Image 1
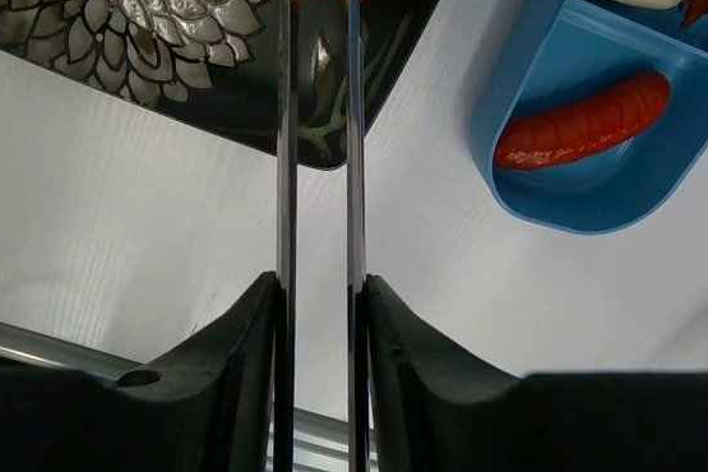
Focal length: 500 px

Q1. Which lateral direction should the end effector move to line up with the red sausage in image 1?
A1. Right.

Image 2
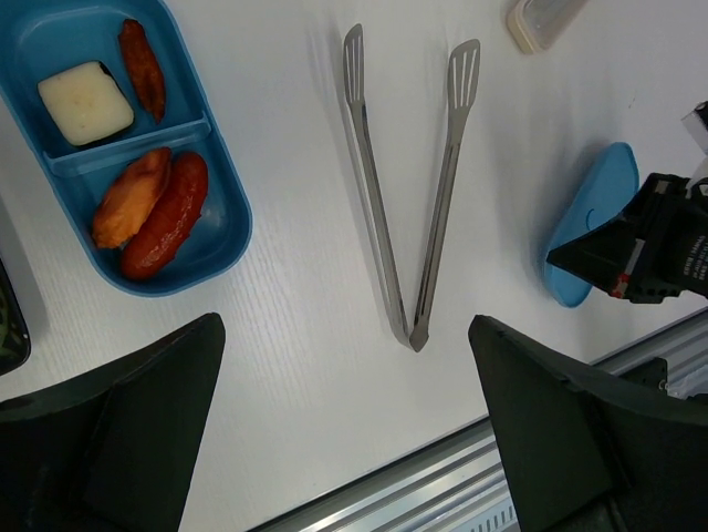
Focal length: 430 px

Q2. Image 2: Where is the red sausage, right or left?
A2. Left.

